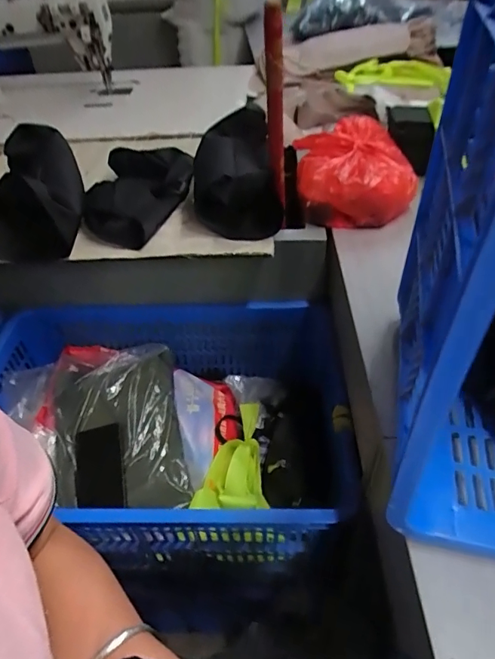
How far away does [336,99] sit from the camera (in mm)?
955

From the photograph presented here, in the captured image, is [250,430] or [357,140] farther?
[250,430]

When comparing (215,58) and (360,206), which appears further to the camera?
(215,58)

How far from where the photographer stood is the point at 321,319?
85.1cm

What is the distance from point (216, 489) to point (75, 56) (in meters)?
1.137

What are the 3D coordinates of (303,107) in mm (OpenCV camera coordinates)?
(121, -480, 994)

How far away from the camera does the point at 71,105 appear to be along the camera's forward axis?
1179mm

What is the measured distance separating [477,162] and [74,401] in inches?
29.19

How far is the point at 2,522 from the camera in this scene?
0.825ft

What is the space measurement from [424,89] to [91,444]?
1.020 meters

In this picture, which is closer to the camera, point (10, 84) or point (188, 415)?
point (188, 415)

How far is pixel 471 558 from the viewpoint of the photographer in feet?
1.326

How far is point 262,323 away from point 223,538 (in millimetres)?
384

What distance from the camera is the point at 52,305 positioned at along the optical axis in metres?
0.805

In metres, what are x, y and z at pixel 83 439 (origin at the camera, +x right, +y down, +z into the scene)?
(-0.285, 0.191, 0.799)

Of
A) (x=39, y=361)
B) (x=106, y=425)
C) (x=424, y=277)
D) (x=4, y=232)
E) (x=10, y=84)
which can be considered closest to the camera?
(x=424, y=277)

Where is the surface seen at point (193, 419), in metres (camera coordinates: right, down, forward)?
(-0.101, 0.168, 0.859)

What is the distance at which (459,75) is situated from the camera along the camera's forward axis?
41.2cm

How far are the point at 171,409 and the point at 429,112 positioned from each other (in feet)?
2.341

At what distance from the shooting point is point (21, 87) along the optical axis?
1273mm

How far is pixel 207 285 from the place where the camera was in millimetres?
839

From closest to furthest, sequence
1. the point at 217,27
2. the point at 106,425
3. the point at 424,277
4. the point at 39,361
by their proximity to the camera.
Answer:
1. the point at 424,277
2. the point at 106,425
3. the point at 39,361
4. the point at 217,27

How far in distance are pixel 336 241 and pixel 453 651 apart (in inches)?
22.19
